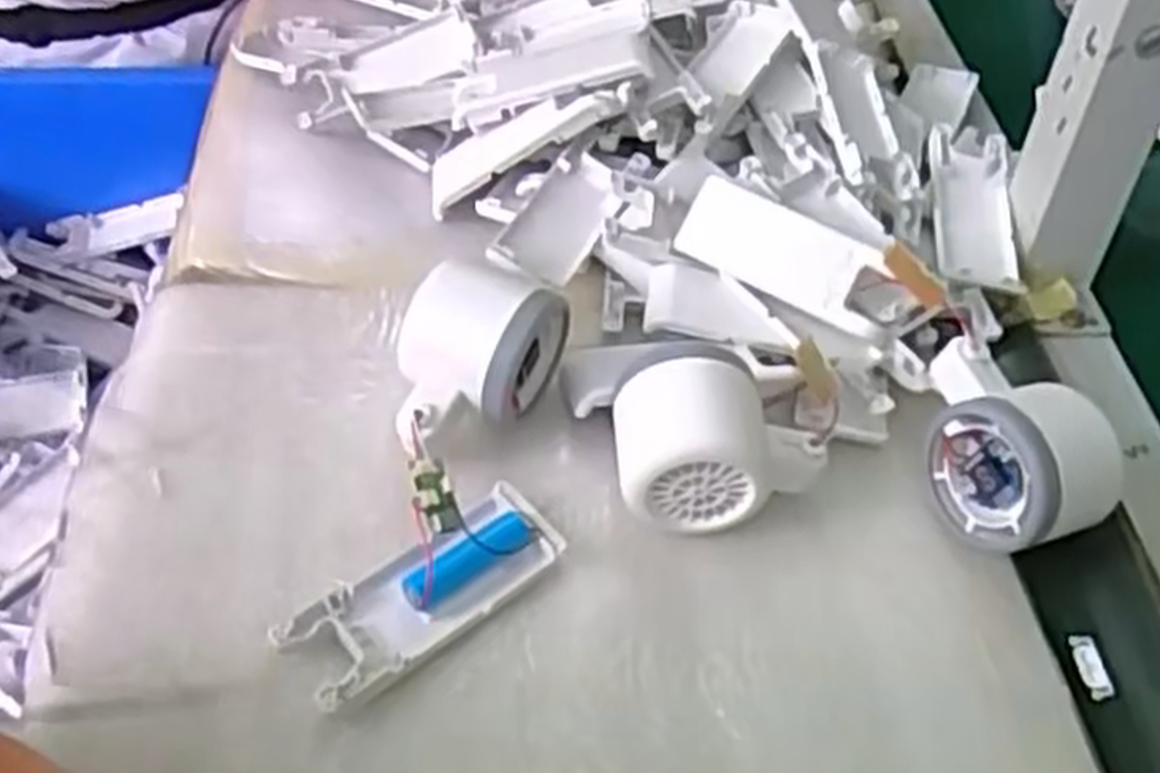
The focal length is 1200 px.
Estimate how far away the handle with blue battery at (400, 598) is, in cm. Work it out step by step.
Endpoints: (316, 696), (563, 537)
Actual size ~ 10.6 cm
Size in pixels = sqrt((563 - 316)**2 + (696 - 537)**2) = 294 px
Depth = focal length * actual size / size in pixels = 1200 * 10.6 / 294 = 43.3 cm
